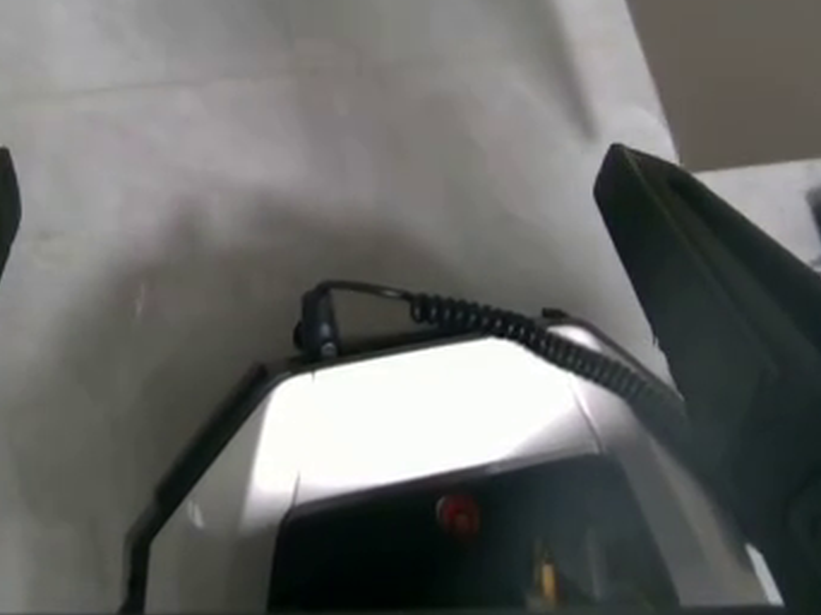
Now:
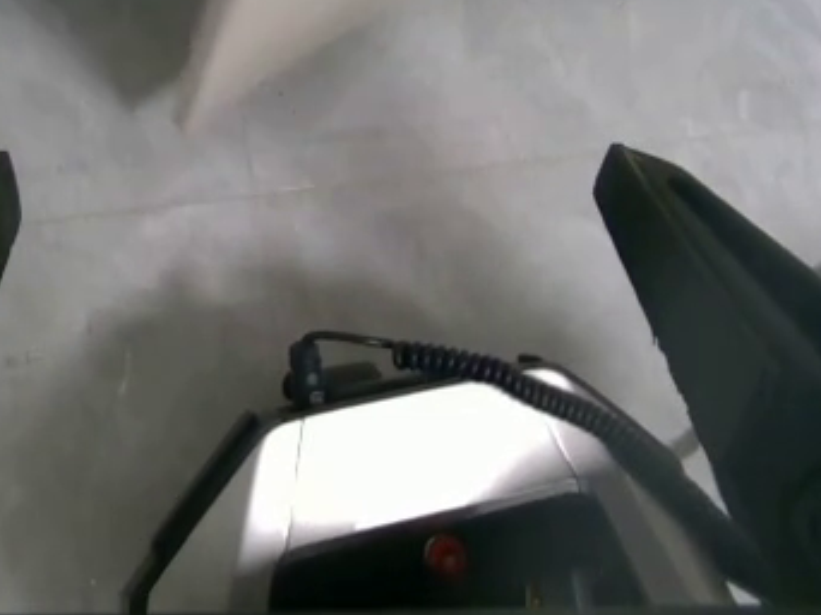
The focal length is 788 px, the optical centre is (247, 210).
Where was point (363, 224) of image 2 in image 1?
[407, 105]
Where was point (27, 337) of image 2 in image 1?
[61, 211]
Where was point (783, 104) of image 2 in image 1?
out of view
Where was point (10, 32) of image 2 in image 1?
out of view
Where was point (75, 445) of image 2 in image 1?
[110, 320]
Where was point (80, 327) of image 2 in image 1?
[115, 203]
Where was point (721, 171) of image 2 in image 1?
hidden
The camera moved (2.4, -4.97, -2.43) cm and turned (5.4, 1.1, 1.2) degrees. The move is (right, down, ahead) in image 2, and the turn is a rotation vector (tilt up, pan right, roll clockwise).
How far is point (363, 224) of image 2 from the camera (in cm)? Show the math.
Same point in image 1: (407, 105)
Lens distortion: small
Without the rotation = (407, 105) rotated by (-5.4, -1.1, -1.2) degrees = (389, 177)
Disparity in y = 177 - 224 = -47 px
Pixels from centre = 177 - 210 = -33 px
Depth = (focal length * move down - pixels from centre * move ahead) / disparity = (788 * (-4.97) - (-33) * (-2.43)) / (-47) = (-3916.36 - 80.19) / (-47) = -3996.55 / (-47) = 85.0 cm
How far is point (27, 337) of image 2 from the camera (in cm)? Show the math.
Same point in image 1: (61, 211)
Lens distortion: small
Without the rotation = (61, 211) rotated by (-5.4, -1.1, -1.2) degrees = (45, 290)
Disparity in y = 290 - 337 = -47 px
Pixels from centre = 290 - 210 = 80 px
Depth = (focal length * move down - pixels from centre * move ahead) / disparity = (788 * (-4.97) - 80 * (-2.43)) / (-47) = (-3916.36 - (-194.4)) / (-47) = -3721.96 / (-47) = 79.2 cm
